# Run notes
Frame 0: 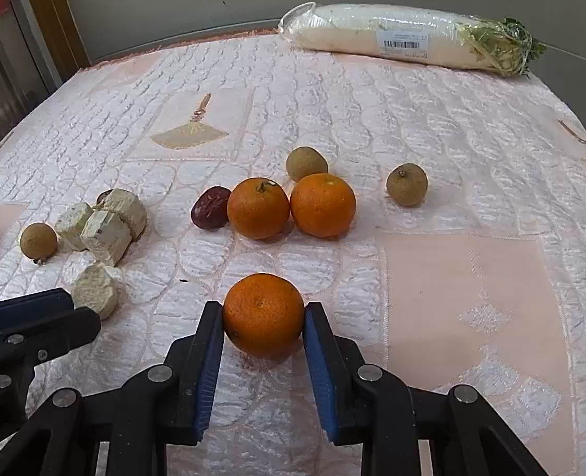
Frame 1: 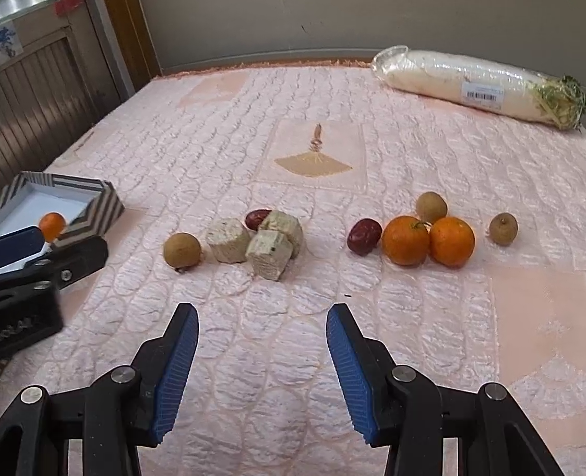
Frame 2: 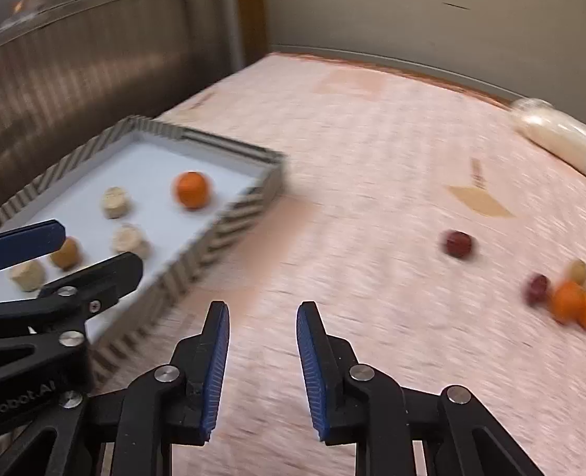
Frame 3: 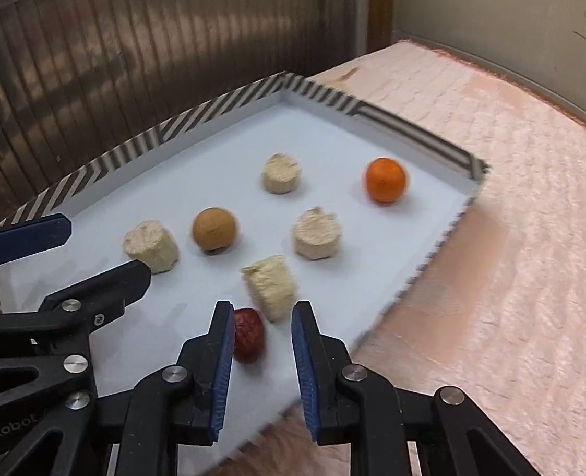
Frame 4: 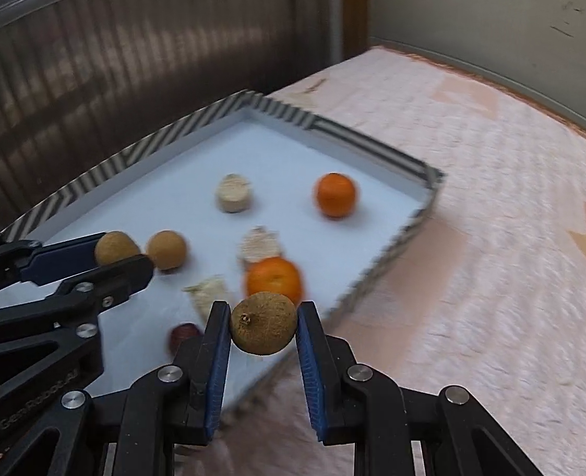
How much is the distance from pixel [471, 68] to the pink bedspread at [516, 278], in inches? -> 23.7 in.
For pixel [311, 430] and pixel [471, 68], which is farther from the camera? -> Pixel [471, 68].
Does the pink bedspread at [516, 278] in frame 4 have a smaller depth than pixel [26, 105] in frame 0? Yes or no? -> Yes.
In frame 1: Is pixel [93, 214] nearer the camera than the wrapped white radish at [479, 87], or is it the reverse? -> Pixel [93, 214].
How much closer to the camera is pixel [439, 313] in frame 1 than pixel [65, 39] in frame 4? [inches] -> 2.7 in.
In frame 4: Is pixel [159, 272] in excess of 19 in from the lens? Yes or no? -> No.
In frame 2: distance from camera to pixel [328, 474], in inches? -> 5.2 in.
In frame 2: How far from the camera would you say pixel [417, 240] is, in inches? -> 9.7 in.
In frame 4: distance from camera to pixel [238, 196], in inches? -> 9.1 in.
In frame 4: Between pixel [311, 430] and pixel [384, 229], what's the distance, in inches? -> 5.7 in.
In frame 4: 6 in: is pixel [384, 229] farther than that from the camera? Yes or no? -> Yes.
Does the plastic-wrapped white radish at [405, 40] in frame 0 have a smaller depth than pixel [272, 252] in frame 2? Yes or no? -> No.
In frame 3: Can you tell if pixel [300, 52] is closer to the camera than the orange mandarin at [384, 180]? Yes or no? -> No.
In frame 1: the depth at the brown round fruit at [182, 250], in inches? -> 8.6 in.
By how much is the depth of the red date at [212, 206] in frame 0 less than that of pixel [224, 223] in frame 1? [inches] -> 2.3 in.
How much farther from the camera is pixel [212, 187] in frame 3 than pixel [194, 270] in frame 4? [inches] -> 1.3 in.
